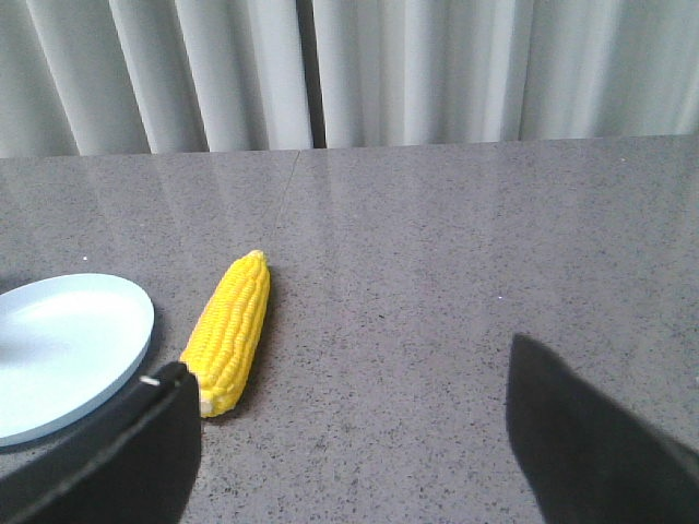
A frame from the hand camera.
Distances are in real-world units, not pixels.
spatial distance pixel [446, 19] to pixel [234, 180] ... 33.5 cm
pixel [234, 180] depth from viewpoint ... 69.9 cm
nearer to lens (pixel [496, 318] / pixel [144, 236]) ... Pixel [496, 318]
camera range to pixel [446, 19] ... 67.4 cm
